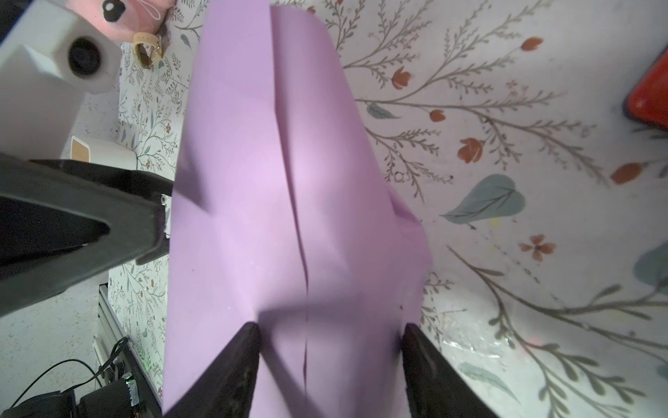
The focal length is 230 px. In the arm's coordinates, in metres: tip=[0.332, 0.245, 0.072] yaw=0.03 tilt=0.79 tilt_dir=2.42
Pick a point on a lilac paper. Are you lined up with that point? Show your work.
Lilac paper: at (300, 251)
Where the gripper would land if lowered vertically: (329, 336)
Gap right in the image ≈ -0.001 m
Gap up in the image ≈ 0.033 m
Image right, in the arm's axes = (cos(yaw), sin(yaw)) = (cos(0.03), sin(0.03)) = (1.000, 0.030)
Image up, in the arm's axes = (-sin(yaw), cos(yaw)) = (-0.030, 1.000)
Move = gap right * image right + gap up * image up = -0.001 * (1.000, 0.030) + 0.033 * (-0.030, 1.000) = (-0.002, 0.033) m
Target = tip + move = (0.332, 0.245) + (-0.002, 0.033) = (0.330, 0.278) m
Length of the move = sqrt((-0.002)^2 + 0.033^2) = 0.033 m
Lined up (within 0.02 m)? 0.033 >= 0.02, so no
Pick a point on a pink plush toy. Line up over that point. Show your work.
Pink plush toy: at (121, 18)
Where the gripper would land if lowered vertically: (329, 336)
Gap right in the image ≈ -0.309 m
Gap up in the image ≈ 0.269 m
Image right, in the arm's axes = (cos(yaw), sin(yaw)) = (cos(0.03), sin(0.03)) = (1.000, 0.030)
Image up, in the arm's axes = (-sin(yaw), cos(yaw)) = (-0.030, 1.000)
Move = gap right * image right + gap up * image up = -0.309 * (1.000, 0.030) + 0.269 * (-0.030, 1.000) = (-0.317, 0.260) m
Target = tip + move = (0.332, 0.245) + (-0.317, 0.260) = (0.015, 0.505) m
Length of the move = sqrt((-0.317)^2 + 0.260^2) = 0.410 m
Lined up already (within 0.02 m)? 0.410 >= 0.02, so no
